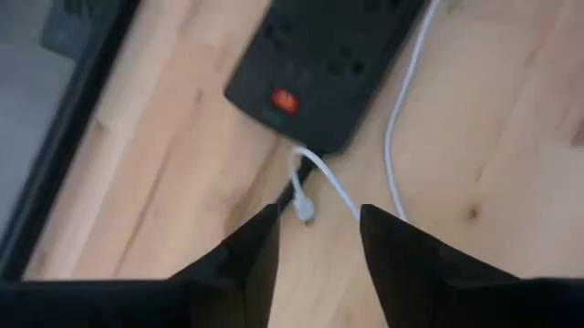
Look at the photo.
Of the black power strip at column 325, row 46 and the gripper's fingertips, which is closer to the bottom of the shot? the gripper's fingertips
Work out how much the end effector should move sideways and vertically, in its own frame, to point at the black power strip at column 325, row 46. right: 0.9 cm, then up: 6.4 cm
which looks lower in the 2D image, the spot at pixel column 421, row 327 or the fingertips the spot at pixel column 421, row 327
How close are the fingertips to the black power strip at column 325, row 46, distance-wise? 12.5 cm
